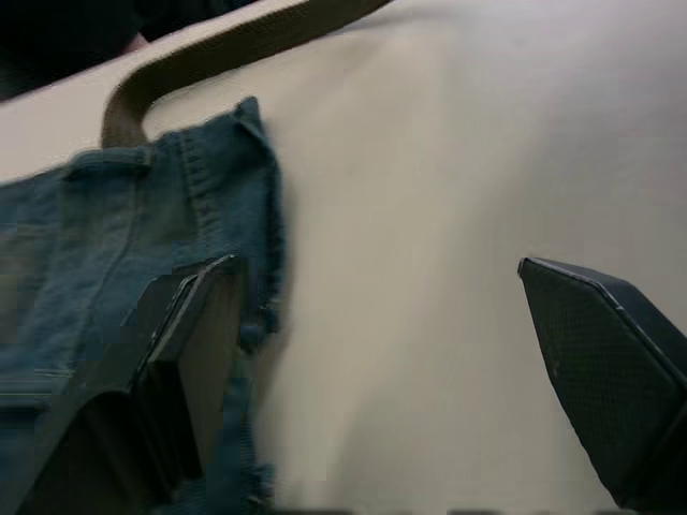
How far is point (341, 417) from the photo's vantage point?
0.13 m

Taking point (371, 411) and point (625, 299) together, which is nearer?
point (625, 299)

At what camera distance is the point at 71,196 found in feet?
0.72

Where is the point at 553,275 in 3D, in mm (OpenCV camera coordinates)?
(43, 4, 86)

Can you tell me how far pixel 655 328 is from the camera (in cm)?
6.3

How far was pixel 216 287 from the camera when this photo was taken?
3.04 inches

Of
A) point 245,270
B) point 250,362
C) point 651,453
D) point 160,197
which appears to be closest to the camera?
point 651,453

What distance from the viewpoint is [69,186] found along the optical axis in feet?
0.72

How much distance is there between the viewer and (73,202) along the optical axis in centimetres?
21.9

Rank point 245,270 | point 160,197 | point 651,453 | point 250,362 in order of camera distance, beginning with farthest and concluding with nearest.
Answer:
point 160,197 → point 250,362 → point 245,270 → point 651,453

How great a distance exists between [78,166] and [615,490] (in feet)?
0.82

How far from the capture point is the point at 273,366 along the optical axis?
0.473ft

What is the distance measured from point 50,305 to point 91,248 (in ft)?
0.10

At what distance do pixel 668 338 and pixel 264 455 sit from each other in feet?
0.35

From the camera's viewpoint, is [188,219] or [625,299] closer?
[625,299]

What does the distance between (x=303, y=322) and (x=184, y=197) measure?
0.09 meters

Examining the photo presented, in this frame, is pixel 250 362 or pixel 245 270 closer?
pixel 245 270

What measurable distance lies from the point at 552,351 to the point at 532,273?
0.02 m

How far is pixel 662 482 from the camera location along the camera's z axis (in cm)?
6.1

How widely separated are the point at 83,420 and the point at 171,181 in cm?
17.3

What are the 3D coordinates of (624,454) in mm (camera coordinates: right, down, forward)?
(44, 31, 66)

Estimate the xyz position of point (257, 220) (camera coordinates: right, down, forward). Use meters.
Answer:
(-0.036, -0.015, 0.179)

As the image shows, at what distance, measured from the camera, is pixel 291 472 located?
123 mm
